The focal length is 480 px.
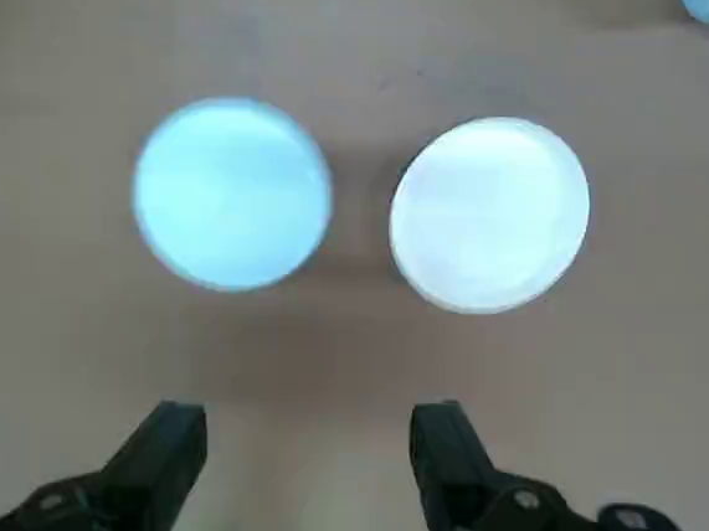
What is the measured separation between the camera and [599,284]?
1.623 ft

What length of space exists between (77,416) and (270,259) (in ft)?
1.002

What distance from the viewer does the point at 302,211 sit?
0.428 metres

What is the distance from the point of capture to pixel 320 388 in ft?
1.734

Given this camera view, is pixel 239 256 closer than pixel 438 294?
Yes

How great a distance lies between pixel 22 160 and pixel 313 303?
30.2cm

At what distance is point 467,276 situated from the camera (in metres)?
0.464

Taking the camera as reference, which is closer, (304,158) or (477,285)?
(304,158)

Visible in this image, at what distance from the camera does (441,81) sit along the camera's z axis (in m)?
0.417

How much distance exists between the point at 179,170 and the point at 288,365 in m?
0.232

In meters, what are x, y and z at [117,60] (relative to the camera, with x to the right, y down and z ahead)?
(-0.203, -0.176, 0.401)

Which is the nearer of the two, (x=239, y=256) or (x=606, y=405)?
(x=239, y=256)

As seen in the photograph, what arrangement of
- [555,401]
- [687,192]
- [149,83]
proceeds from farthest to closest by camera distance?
[555,401]
[687,192]
[149,83]

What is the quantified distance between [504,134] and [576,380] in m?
0.292

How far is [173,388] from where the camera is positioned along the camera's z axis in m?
0.522

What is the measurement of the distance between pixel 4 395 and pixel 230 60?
441 millimetres

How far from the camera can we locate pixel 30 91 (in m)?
0.407

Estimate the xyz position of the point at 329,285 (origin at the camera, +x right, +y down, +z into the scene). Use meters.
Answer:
(-0.025, 0.020, 0.484)

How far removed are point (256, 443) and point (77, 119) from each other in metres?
0.387

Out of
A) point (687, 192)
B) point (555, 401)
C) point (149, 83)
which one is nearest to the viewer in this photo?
point (149, 83)

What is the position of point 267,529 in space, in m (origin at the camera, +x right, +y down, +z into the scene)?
(-0.110, 0.334, 0.604)

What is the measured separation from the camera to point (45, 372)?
0.510 meters

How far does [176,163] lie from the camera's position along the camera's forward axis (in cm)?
40.8
